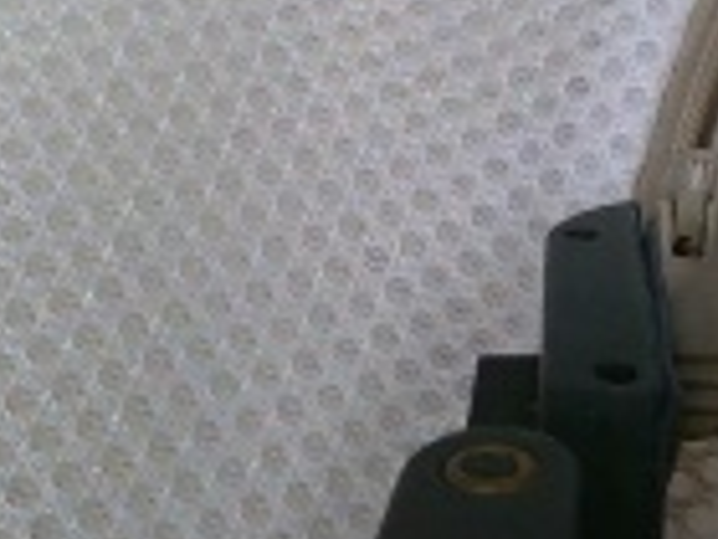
**Question:** Looking at this photo, what's the depth of the point at 617,64?
**Answer:** 4.7 inches

**Question:** How much distance separates the camera from the point at 428,177?
**Answer:** 5.0 inches

**Question:** Would you say the point at 474,84 sits under 3 inches away from the camera? Reply YES or NO.
**Answer:** NO

**Question:** camera to the point at 69,382 distance pls
**Answer:** 5.0 inches

**Question:** Find the distance between the point at 161,79 and the camera.
**Answer:** 5.3 inches

**Question:** distance camera the point at 33,79
**Answer:** 5.3 inches

